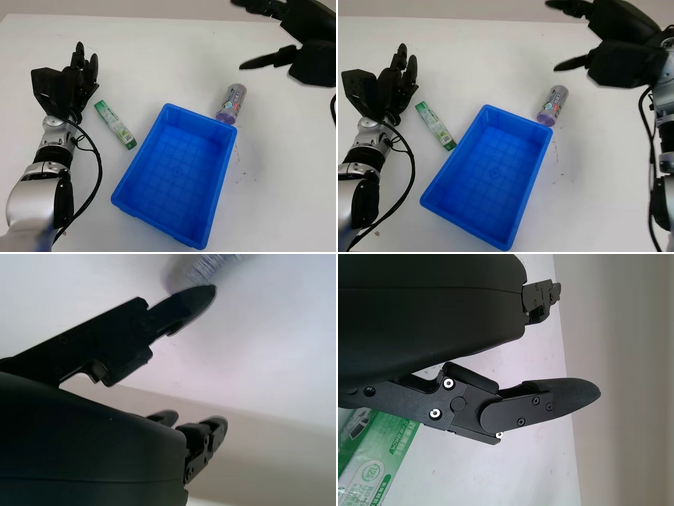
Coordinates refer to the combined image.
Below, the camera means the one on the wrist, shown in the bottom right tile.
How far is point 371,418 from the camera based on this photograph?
0.302 ft

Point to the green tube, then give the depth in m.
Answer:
[370, 464], 0.087 m

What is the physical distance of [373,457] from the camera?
89 mm

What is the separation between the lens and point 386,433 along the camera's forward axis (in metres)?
0.095

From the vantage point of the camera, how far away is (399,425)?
10.0cm

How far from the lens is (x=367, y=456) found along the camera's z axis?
87 millimetres

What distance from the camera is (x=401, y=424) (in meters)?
0.101
